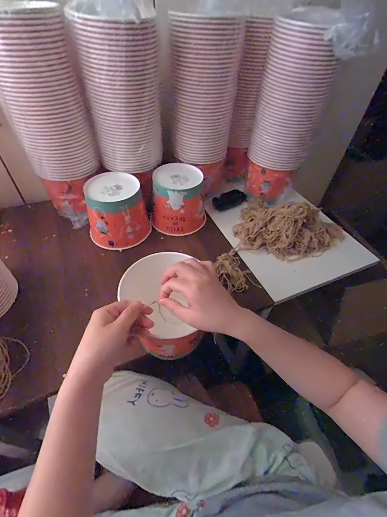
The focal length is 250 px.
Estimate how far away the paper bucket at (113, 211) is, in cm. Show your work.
Opposite edges: (117, 172), (117, 250)
Actual span: about 19.9 cm
Apparent span = 250 - 172 = 78 px
Depth = focal length * actual span / apparent span = 250 * 19.9 / 78 = 63.8 cm
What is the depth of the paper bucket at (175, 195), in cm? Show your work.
Opposite edges: (179, 162), (179, 236)
Actual span: about 19.8 cm
Apparent span = 236 - 162 = 74 px
Depth = focal length * actual span / apparent span = 250 * 19.8 / 74 = 66.9 cm
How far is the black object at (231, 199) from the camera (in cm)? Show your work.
Opposite edges: (213, 206), (245, 194)
Actual span: about 10.9 cm
Apparent span = sqrt((245 - 213)^2 + (206 - 194)^2) = 34 px
Depth = focal length * actual span / apparent span = 250 * 10.9 / 34 = 80.1 cm
